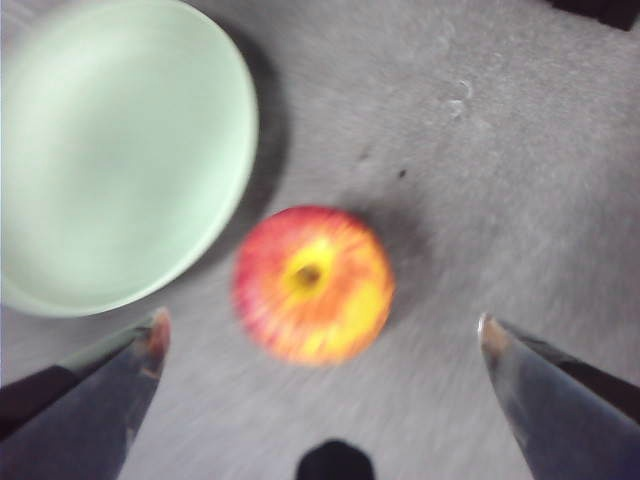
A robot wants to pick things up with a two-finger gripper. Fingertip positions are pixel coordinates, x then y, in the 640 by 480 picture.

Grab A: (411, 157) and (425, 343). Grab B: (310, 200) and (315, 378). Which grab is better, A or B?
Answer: B

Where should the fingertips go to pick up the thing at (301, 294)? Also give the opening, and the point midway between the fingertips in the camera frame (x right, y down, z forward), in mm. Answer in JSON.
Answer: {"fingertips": [[281, 374], [357, 200]], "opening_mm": 88, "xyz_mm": [-4, 22, 210]}

